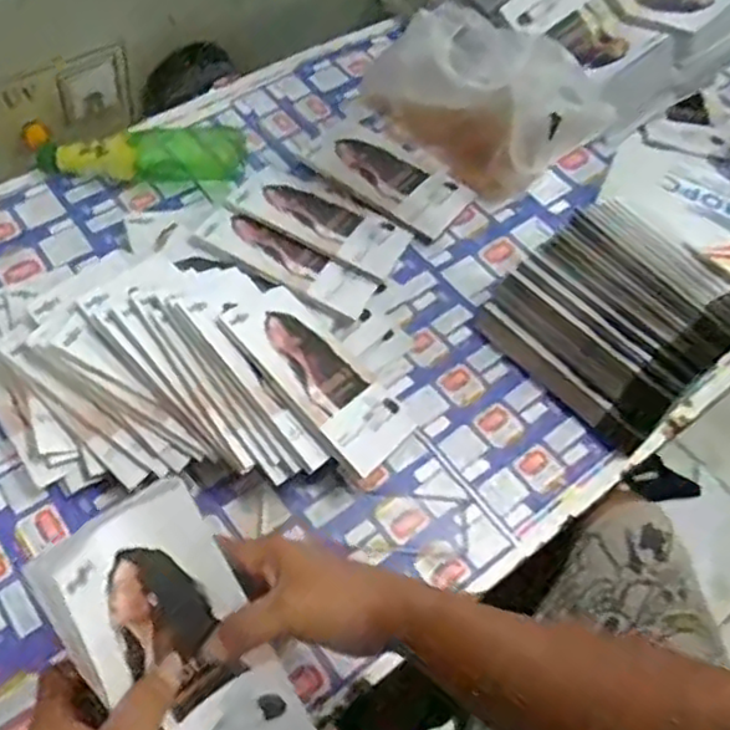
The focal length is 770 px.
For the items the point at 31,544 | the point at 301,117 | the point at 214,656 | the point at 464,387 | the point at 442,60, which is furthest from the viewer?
the point at 301,117

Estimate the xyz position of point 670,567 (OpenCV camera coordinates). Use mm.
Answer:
(232, 154, 648)

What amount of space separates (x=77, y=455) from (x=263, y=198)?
0.322 meters

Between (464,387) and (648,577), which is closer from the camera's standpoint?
(648,577)

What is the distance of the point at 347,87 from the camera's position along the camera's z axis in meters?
0.904

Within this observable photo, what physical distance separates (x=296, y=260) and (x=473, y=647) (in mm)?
384

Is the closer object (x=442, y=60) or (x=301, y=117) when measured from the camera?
(x=442, y=60)

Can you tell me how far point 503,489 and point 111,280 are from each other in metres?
0.386

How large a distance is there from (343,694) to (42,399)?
32.9 centimetres

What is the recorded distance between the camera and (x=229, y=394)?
24.49 inches

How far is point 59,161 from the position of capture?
0.764 m

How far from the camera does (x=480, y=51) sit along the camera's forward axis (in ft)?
2.344

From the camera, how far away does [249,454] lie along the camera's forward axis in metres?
0.614

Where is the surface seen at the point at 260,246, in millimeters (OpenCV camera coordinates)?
(-101, -114, 726)

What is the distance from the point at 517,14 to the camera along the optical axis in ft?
3.024

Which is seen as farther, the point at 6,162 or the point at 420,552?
the point at 6,162

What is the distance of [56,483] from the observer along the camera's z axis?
60.5cm

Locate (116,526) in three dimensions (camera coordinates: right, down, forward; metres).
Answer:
(-0.147, 0.095, 0.446)

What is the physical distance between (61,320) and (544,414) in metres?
0.435

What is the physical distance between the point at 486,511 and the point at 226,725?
281 millimetres

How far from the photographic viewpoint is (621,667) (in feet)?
1.532

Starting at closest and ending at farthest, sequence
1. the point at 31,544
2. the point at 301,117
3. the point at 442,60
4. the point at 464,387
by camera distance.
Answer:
the point at 31,544 → the point at 442,60 → the point at 464,387 → the point at 301,117

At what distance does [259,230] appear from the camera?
0.739 m
